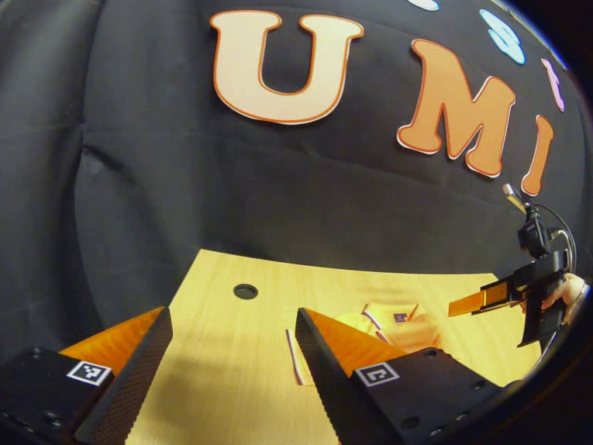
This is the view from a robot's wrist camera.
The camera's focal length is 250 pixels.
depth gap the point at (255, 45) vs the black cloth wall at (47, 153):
12.6 centimeters
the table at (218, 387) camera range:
30.0 centimeters
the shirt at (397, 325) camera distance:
46.1 centimeters
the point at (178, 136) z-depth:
44.2 centimeters
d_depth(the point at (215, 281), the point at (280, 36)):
17.4 centimeters
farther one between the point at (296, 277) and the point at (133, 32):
the point at (296, 277)
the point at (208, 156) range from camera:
49.4 centimeters
